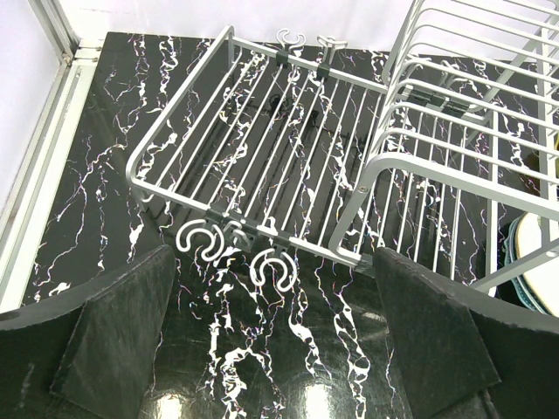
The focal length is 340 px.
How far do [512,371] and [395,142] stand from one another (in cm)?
53.4

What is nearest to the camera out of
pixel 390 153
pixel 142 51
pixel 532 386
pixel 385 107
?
pixel 532 386

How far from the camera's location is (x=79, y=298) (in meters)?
0.09

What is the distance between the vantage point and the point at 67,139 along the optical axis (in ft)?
1.64

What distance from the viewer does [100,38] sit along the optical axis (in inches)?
23.99

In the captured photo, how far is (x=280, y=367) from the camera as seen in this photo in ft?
1.24

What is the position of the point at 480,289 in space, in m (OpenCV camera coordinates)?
(0.195, 0.075, 0.329)

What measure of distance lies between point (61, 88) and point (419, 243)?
61.9 centimetres

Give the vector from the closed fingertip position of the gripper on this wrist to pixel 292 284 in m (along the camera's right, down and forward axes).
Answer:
(0.016, 0.071, 0.282)

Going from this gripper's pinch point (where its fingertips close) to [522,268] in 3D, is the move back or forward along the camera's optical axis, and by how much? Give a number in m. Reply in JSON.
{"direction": "forward", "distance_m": 0.128}

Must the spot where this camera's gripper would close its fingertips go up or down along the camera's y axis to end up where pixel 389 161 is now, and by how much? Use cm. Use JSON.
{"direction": "up", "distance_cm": 5.4}

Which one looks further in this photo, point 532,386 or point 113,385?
point 113,385

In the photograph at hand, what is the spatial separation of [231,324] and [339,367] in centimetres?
13.3

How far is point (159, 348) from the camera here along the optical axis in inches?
14.72

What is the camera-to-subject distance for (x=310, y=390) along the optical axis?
0.37 m

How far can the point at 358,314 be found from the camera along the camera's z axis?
0.42 m

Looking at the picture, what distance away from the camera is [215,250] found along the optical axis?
43.4 centimetres

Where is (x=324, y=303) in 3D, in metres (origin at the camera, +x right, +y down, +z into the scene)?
(0.054, 0.111, 0.418)

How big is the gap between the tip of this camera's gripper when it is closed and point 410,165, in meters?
0.13

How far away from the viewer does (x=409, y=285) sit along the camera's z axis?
11.1 cm

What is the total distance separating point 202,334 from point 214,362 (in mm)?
33

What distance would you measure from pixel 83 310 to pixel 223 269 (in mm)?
350

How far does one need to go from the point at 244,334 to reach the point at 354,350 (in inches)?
5.06

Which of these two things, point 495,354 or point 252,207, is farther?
point 252,207

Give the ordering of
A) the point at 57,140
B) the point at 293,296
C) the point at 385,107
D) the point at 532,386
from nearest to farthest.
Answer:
the point at 532,386 → the point at 385,107 → the point at 293,296 → the point at 57,140

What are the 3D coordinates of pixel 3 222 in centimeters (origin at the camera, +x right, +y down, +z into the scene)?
(-36.2, 1.2, 43.9)
